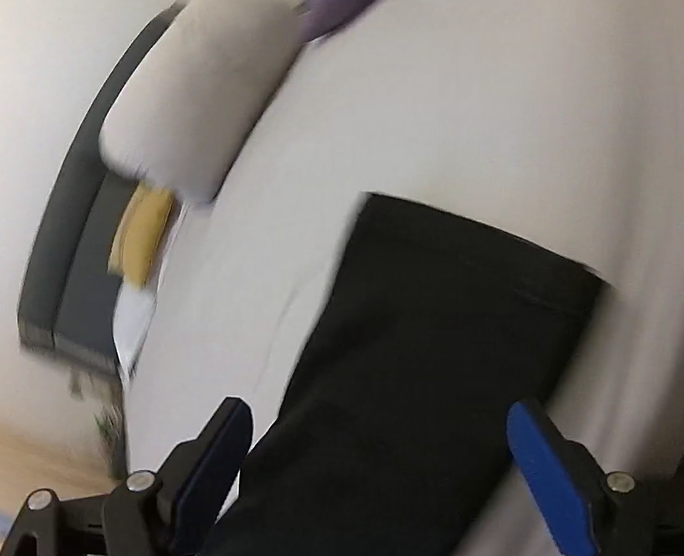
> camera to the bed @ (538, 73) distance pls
around 0.24 m
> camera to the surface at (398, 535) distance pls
around 0.18 m
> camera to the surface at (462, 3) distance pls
around 0.36 m
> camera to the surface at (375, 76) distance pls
around 0.47 m
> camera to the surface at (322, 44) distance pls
around 0.81 m
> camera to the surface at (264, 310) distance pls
around 0.49 m
